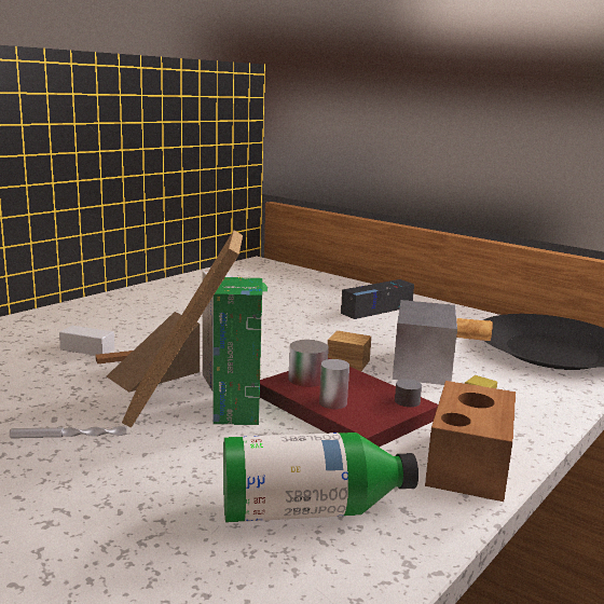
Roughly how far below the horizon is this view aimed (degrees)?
17°
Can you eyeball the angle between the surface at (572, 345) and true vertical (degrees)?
89°
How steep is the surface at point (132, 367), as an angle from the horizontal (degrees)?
33°
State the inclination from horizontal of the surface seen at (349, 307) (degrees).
89°
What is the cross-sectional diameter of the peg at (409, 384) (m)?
0.03 meters
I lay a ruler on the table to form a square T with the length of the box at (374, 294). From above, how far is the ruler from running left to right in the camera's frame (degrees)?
52°
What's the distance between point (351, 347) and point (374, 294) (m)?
0.23 meters
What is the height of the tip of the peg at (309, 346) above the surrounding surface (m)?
0.04 meters
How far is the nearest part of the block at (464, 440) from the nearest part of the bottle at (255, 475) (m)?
0.03 meters
